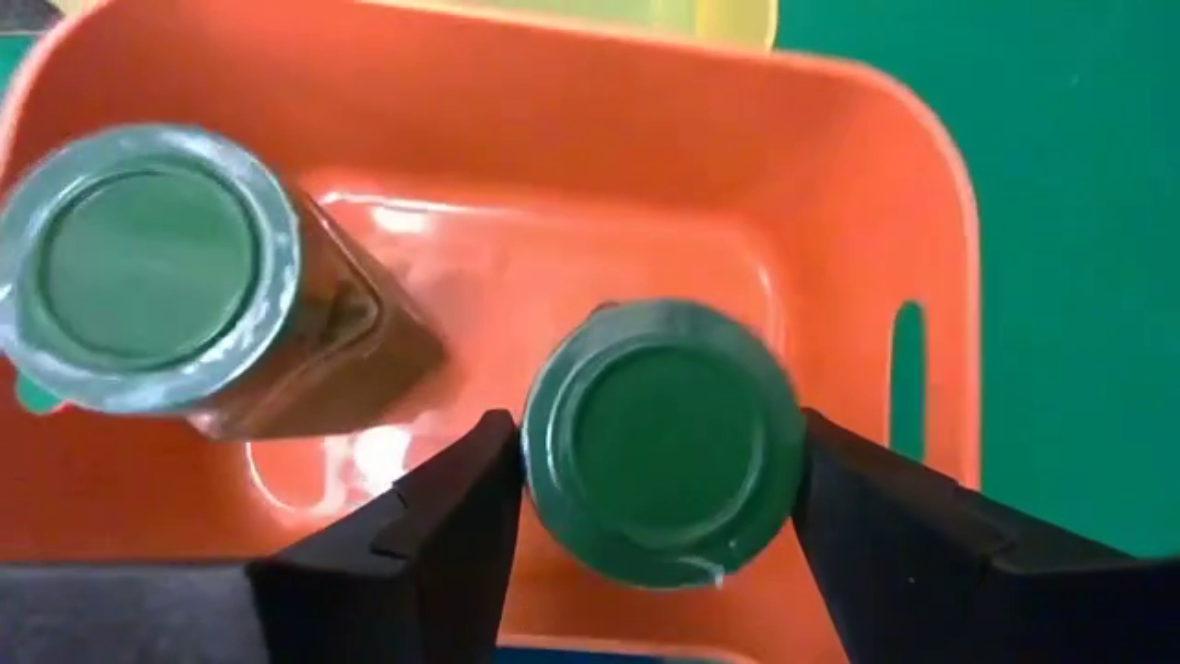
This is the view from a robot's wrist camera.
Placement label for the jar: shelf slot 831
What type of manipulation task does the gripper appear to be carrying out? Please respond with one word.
Pick-and-place
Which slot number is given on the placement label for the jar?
Shelf slot 831
Which of the green-lidded jar near column 659, row 439 and the orange tray near column 885, row 203 is at the front, depth-wise? Tell me briefly.
That's the green-lidded jar.
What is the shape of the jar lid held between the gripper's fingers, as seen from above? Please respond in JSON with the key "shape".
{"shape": "circle"}
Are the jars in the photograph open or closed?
The jars are closed with their lids on.
I'd like to know the width of the green-lidded jar near column 659, row 439. Tell me briefly.
Around 4.2 cm, I'd say.
